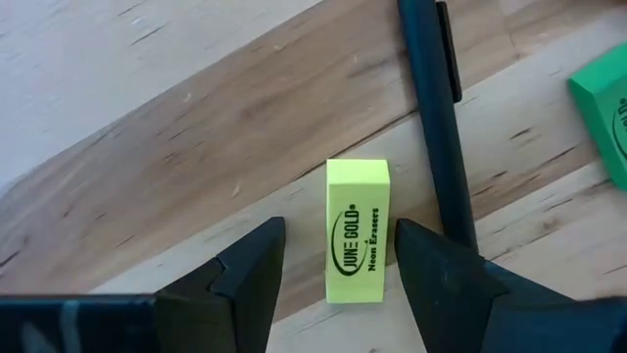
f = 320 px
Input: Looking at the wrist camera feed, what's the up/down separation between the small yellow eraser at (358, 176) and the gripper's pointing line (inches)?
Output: Up 1.0 inches
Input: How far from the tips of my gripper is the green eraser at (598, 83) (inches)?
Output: 3.3 inches
